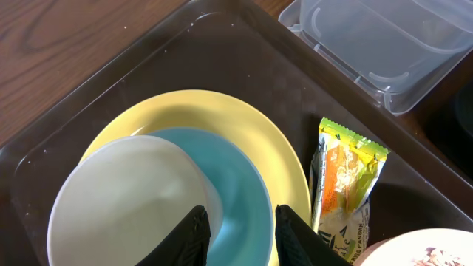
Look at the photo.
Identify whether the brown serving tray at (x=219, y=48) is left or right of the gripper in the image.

The brown serving tray at (x=219, y=48)? left.

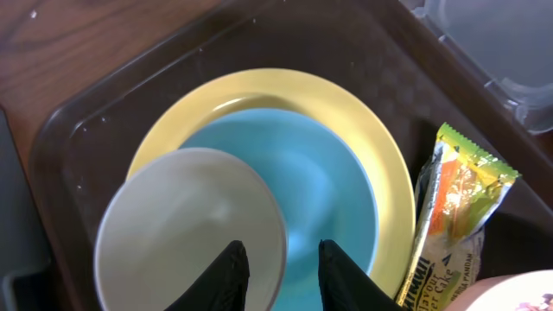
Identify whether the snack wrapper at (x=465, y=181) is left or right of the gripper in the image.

The snack wrapper at (x=465, y=181)? right.

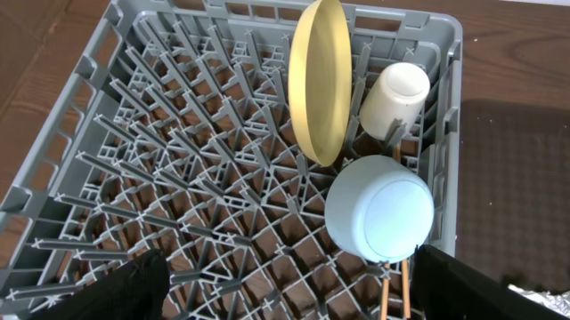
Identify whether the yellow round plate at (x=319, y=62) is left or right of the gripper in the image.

The yellow round plate at (x=319, y=62)? right.

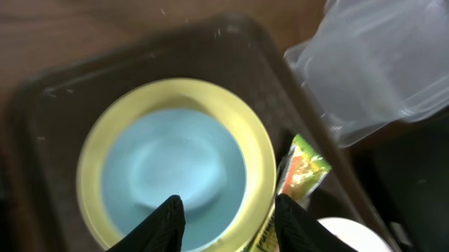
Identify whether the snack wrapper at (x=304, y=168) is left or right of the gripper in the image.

The snack wrapper at (x=304, y=168)? right.

